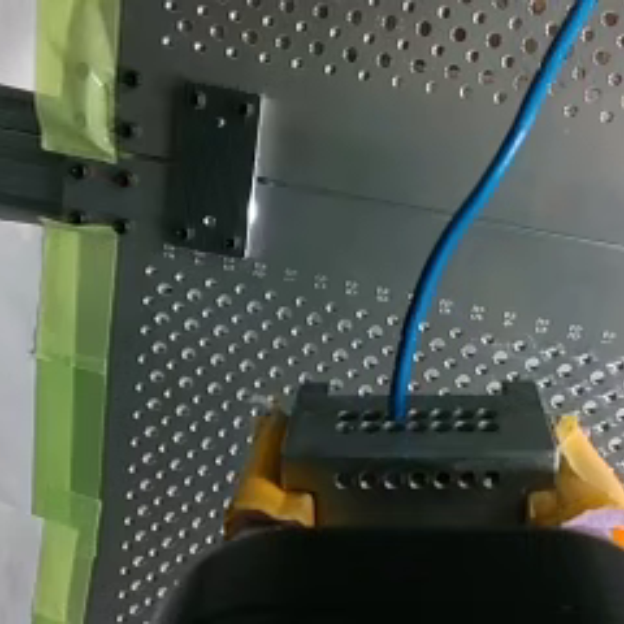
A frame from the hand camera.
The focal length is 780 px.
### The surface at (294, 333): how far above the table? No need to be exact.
0 centimeters

